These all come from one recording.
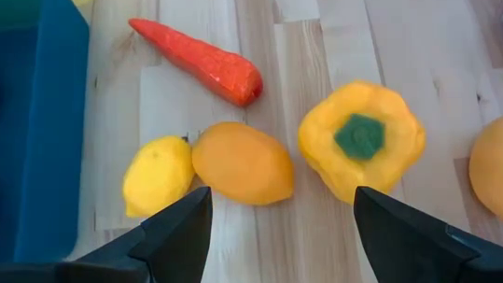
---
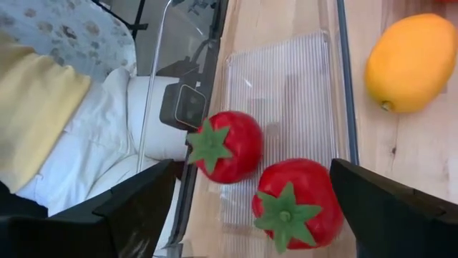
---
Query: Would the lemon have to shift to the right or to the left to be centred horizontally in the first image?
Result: right
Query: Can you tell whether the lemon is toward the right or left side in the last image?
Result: right
